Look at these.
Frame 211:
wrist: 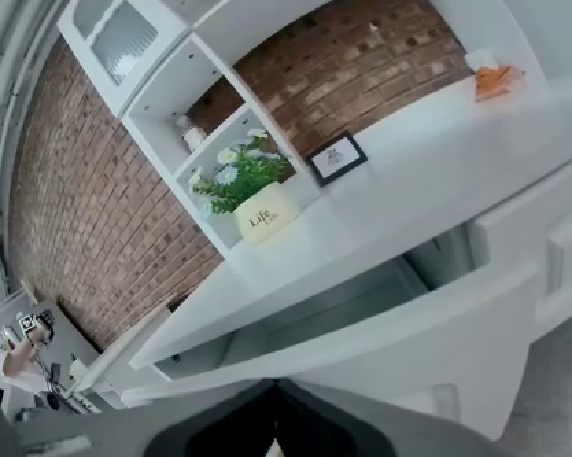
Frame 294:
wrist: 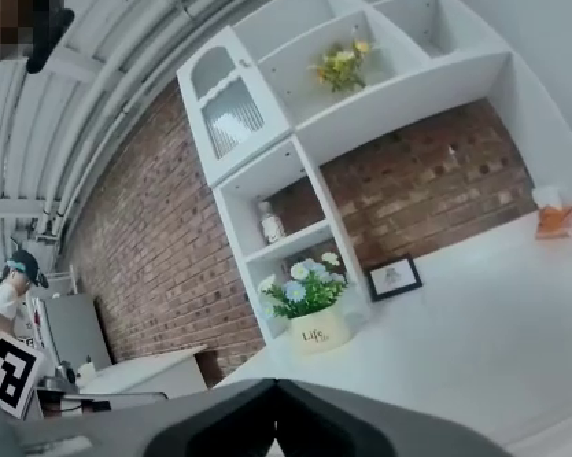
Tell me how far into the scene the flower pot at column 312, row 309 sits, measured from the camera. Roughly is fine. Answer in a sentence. It's about 15 inches away.
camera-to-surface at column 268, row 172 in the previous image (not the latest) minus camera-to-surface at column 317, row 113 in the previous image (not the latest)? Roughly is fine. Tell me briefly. Just about -13 inches.
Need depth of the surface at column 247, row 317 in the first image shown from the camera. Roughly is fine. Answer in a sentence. It's about 6 inches away.
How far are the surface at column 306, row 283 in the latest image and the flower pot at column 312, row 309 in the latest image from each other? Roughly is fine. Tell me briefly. About 2 inches, straight-line.
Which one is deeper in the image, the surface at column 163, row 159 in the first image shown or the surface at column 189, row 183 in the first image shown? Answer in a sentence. The surface at column 163, row 159 in the first image shown is more distant.
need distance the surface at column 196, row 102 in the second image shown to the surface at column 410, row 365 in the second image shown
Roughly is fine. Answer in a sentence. My estimate is 37 inches.
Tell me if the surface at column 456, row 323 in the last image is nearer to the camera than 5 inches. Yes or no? no
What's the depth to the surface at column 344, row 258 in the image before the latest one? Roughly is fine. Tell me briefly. 5 inches, roughly.
